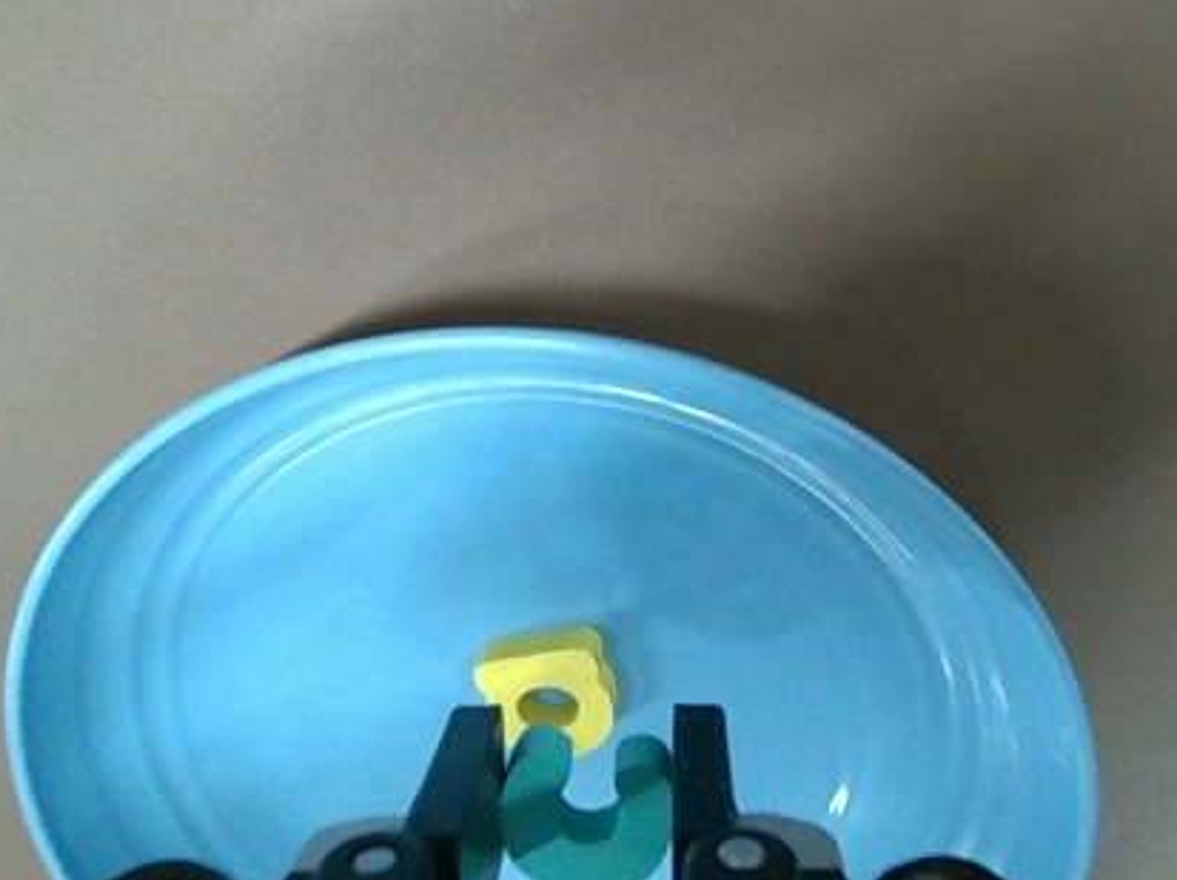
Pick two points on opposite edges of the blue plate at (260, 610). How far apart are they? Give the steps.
True size ≈ 17.2 cm
Edges: (20, 605), (1049, 629)
Size in pixels = √((1049 - 20)² + (629 - 605)²) = 1029 px
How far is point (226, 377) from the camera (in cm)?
19.8
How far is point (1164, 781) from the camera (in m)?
0.216
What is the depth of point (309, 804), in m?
0.228
